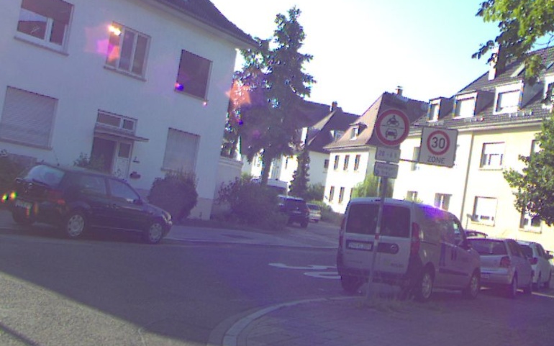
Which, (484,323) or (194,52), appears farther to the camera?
(194,52)

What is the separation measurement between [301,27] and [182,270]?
24194 millimetres

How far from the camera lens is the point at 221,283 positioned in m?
12.0

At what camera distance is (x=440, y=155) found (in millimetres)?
11149

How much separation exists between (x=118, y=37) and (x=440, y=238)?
13601 mm

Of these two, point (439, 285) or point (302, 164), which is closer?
point (439, 285)

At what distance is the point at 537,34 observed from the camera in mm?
8902

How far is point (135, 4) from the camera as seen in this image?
23.4 meters

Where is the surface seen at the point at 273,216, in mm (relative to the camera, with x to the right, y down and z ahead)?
(-135, 1705, 29235)

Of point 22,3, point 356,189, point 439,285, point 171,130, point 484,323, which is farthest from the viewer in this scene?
point 356,189

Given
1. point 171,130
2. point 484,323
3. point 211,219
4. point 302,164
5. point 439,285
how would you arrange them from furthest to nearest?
point 302,164 → point 211,219 → point 171,130 → point 439,285 → point 484,323

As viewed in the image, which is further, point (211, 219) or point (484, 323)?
point (211, 219)

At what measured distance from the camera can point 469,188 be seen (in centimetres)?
4333

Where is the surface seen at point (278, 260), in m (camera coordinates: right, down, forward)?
(0.06, 2.13, 17.93)

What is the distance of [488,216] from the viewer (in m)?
40.9

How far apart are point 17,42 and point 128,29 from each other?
4223 mm

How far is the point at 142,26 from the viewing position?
77.9 ft

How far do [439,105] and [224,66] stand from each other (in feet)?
86.5

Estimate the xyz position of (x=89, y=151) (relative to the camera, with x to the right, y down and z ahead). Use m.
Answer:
(-5.86, -0.66, 22.49)

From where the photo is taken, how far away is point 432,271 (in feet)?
45.0

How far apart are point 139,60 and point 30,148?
5.29 metres

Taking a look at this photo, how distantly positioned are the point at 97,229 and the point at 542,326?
931cm

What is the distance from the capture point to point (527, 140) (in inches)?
1504
